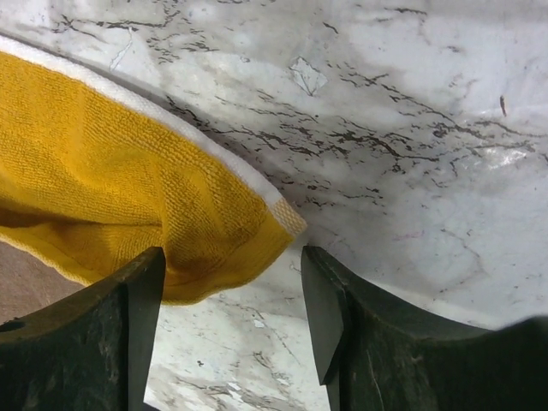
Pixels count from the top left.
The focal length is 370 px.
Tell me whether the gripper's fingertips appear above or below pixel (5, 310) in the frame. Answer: above
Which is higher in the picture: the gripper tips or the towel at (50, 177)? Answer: the towel at (50, 177)
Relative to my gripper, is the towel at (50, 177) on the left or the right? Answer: left
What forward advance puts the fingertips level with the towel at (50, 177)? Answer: ~41 millimeters
